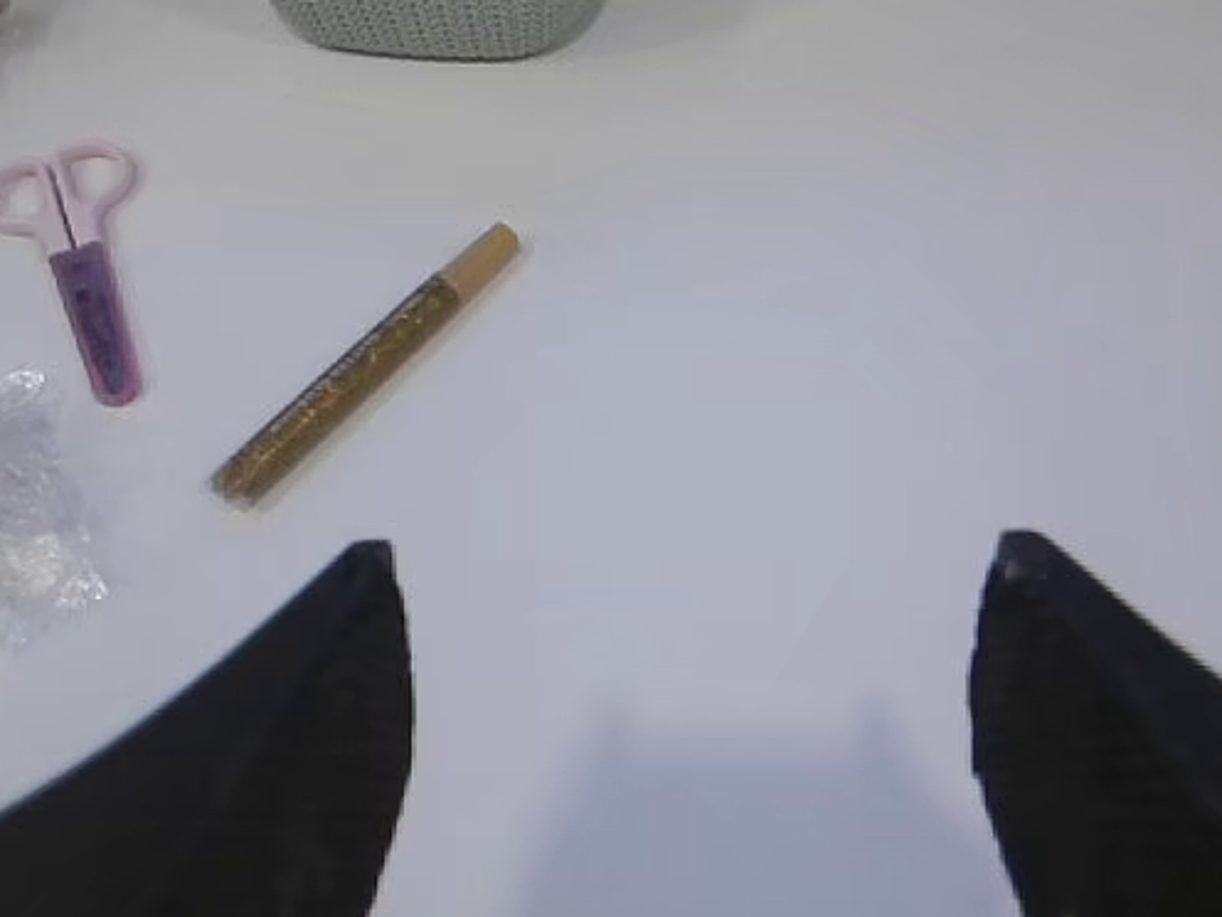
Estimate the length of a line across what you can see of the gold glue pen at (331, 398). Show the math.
Real span ≈ 12.9 cm
Edge pixels: (226, 497), (512, 229)
Span in pixels = √((512 − 226)² + (497 − 229)²) = 392 px
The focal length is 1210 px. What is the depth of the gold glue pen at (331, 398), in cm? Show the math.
Depth = focal length × real span ÷ span in pixels = 1210 × 12.9 ÷ 392 = 39.8 cm
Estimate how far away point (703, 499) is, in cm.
37.3
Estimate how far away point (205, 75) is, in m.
0.487
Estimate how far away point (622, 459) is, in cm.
38.1
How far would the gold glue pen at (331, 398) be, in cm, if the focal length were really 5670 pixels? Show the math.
Depth = focal length × real span ÷ span in pixels = 5670 × 12.9 ÷ 392 = 186.6 cm
